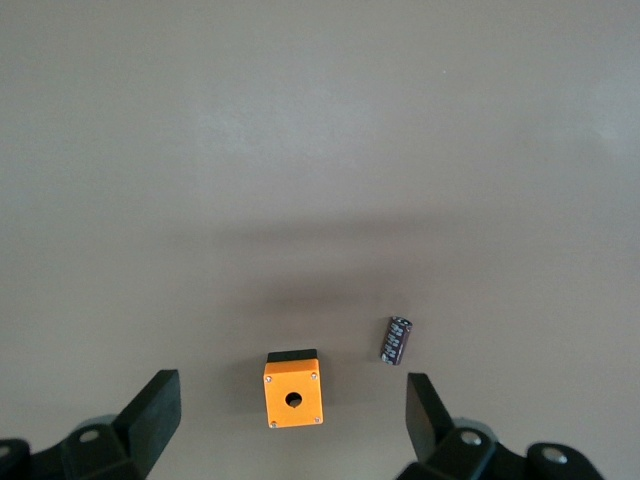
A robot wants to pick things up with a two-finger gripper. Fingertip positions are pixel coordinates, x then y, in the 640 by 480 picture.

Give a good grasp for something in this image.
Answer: [[261, 390], [326, 384]]

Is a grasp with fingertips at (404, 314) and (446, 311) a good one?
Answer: No

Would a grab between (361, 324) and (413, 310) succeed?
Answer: No

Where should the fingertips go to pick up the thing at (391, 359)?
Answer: [[370, 337], [416, 343]]

